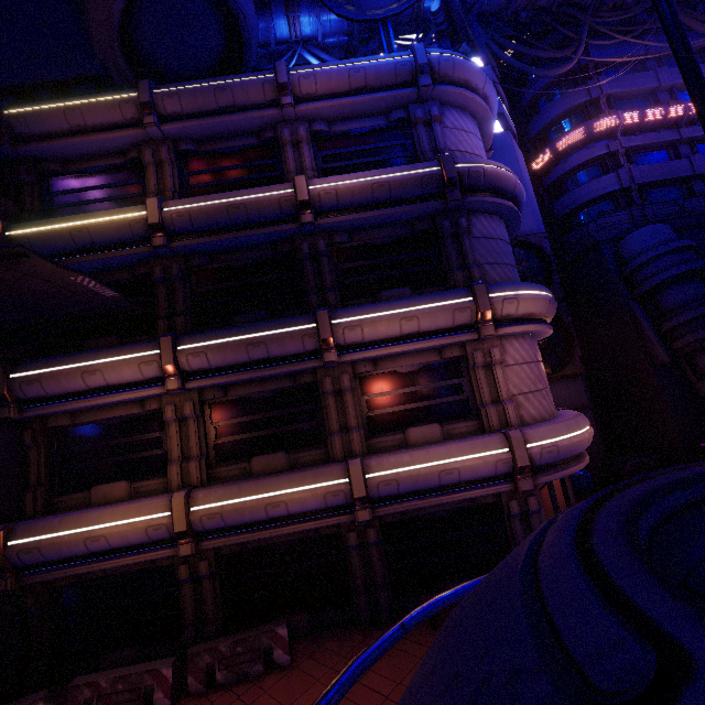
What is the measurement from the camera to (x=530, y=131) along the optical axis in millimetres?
30000

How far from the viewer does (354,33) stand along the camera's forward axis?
23.6m

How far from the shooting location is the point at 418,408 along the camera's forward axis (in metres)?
11.8

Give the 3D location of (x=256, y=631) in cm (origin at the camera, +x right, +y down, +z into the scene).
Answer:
(-253, 733, 926)

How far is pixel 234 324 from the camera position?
1190cm

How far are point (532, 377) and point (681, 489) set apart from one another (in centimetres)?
1062

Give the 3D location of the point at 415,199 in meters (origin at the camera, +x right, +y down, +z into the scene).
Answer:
(2.20, -5.29, 12.22)

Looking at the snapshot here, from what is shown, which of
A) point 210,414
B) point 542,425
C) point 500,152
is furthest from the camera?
point 500,152

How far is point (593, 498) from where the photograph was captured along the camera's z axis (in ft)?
7.79

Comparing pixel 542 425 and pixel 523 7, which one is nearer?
pixel 542 425

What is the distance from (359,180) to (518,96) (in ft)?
94.5

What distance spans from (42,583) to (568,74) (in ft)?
140

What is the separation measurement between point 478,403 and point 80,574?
1334cm

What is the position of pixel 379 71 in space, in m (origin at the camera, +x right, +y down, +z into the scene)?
(0.97, -10.11, 12.66)

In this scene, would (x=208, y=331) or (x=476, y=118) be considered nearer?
(x=208, y=331)

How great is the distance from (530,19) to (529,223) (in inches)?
689

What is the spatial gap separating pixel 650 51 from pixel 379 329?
1388 inches

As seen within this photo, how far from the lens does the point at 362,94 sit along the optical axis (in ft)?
42.5

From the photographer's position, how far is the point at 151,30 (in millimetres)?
12461

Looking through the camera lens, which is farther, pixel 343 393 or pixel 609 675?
pixel 343 393

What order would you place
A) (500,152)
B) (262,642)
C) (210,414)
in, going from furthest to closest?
(500,152) → (210,414) → (262,642)

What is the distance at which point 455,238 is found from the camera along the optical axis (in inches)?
493

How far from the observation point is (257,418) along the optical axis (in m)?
11.6
